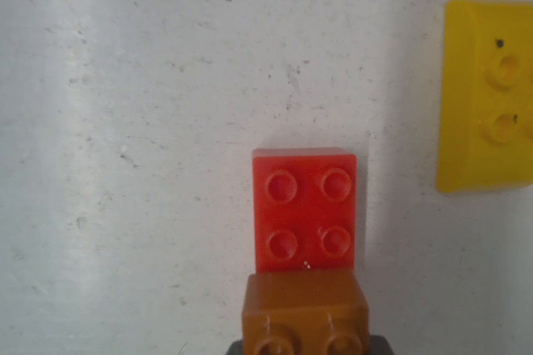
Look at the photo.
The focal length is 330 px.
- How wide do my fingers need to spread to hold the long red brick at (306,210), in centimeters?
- Approximately 3.0 centimeters.
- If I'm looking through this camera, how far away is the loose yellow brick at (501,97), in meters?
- Approximately 0.105 meters.
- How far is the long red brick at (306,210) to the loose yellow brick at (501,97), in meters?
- Approximately 0.071 meters.
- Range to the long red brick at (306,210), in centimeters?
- Approximately 9.6 centimeters.
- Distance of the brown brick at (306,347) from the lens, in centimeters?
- Approximately 8.1 centimeters.
